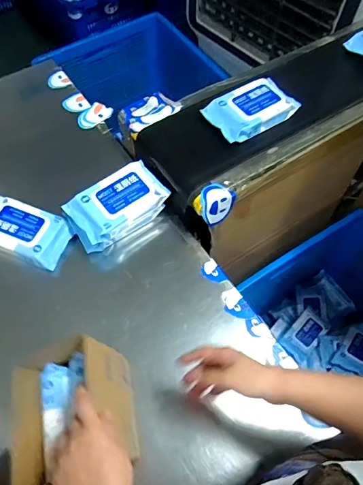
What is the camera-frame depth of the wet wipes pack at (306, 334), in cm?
133.1
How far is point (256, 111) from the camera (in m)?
0.78
